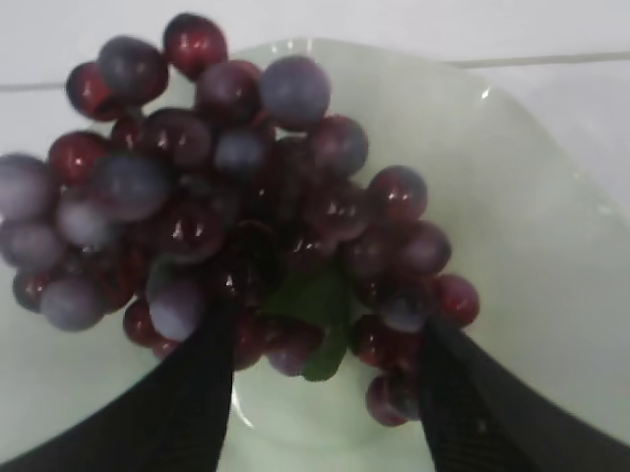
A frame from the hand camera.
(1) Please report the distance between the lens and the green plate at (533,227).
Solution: Maybe 18.2 cm.
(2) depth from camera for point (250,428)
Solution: I'd estimate 19.2 cm.
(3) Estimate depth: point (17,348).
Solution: About 21.0 cm.
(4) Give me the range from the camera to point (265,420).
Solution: 19.2 cm from the camera.
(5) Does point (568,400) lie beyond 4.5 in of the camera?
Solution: Yes
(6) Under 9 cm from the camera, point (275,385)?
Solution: No
